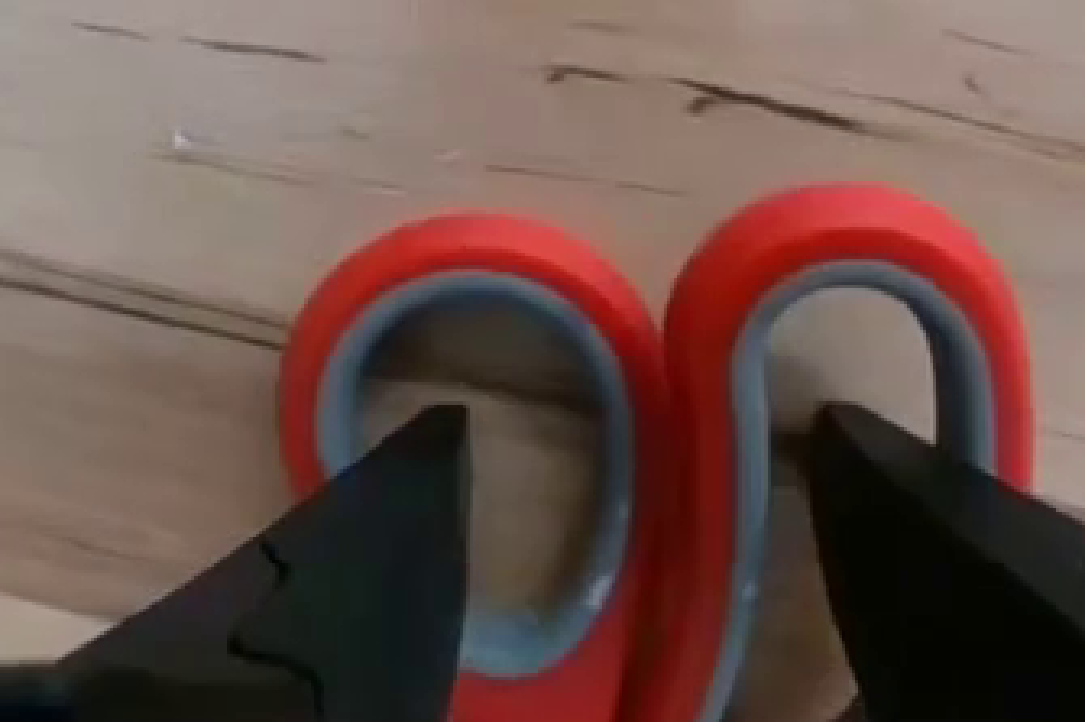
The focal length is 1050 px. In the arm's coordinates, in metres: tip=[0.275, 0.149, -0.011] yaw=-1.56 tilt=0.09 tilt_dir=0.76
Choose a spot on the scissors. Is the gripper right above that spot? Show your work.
Scissors: pixel (591, 697)
Where the gripper would land: (660, 445)
Offset right in the picture ~ -0.006 m
Offset up in the picture ~ -0.021 m
Picture right, in the arm's axes = (cos(yaw), sin(yaw)) = (cos(-1.56), sin(-1.56)) = (0.011, -1.000)
Picture up, in the arm's axes = (-sin(yaw), cos(yaw)) = (1.000, 0.011)
Move = offset right * picture right + offset up * picture up = -0.006 * (0.011, -1.000) + (-0.021) * (1.000, 0.011) = (-0.021, 0.006) m
Goal = tip + move = (0.275, 0.149) + (-0.021, 0.006) = (0.254, 0.155) m
Distance to move = sqrt((-0.021)**2 + 0.006**2) = 0.022 m
Lined up (within 0.02 m)? 0.022 >= 0.02, so no
